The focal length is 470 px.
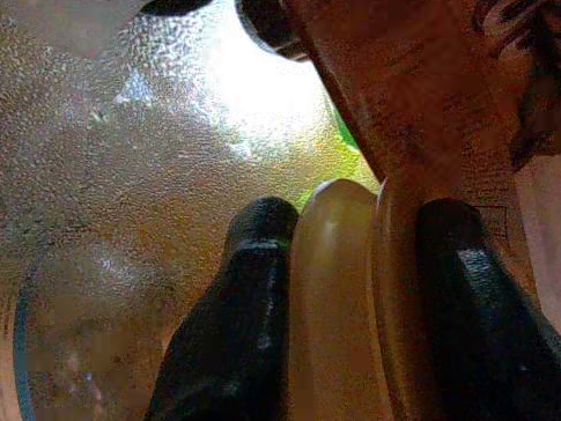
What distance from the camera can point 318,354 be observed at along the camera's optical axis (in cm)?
7.3

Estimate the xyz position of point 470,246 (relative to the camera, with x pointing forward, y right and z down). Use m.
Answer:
(0.071, 0.029, 0.006)

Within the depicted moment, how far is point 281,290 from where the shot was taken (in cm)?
7.2

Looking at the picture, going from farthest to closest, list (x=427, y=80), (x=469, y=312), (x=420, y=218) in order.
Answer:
(x=427, y=80) > (x=420, y=218) > (x=469, y=312)

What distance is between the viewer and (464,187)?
13.3cm

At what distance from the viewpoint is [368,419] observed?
0.220 ft

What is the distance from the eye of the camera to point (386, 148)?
0.136m

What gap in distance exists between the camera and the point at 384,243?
7.7cm

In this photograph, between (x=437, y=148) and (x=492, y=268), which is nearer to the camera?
(x=492, y=268)

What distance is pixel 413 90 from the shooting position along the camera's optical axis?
128 millimetres

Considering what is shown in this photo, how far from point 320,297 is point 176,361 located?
0.024 metres

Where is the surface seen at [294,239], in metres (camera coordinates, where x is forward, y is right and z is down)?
(0.086, 0.003, 0.005)

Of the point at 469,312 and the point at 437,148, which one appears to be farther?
the point at 437,148

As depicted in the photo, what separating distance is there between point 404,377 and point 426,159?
8.3cm

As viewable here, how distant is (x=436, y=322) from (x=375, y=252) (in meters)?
0.015

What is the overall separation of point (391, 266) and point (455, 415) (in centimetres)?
2.4

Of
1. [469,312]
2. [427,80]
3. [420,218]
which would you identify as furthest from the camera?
[427,80]

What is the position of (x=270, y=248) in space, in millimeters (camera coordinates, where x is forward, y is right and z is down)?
(79, -2, 6)

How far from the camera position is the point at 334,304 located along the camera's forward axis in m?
0.075

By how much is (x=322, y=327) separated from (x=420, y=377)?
0.65 inches

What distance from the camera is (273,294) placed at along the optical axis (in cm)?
7.0

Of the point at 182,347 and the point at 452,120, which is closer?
the point at 182,347

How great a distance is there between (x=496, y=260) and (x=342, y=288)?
24 mm
